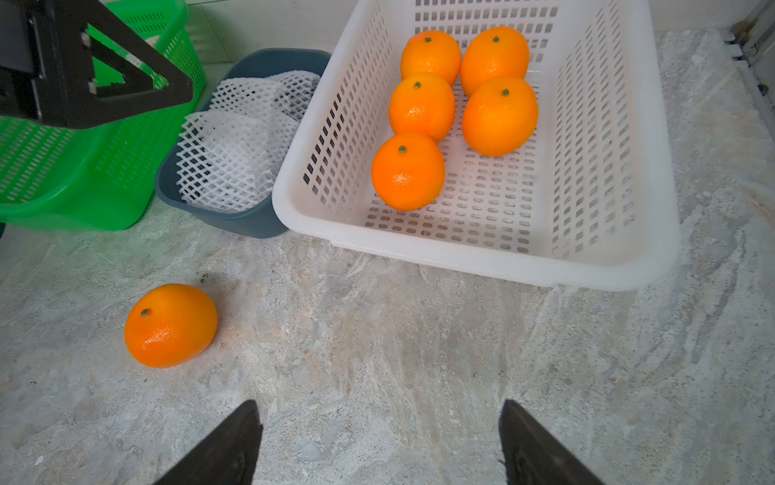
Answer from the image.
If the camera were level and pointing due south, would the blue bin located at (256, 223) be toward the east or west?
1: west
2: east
2
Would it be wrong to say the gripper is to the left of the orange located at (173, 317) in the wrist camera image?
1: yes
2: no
1
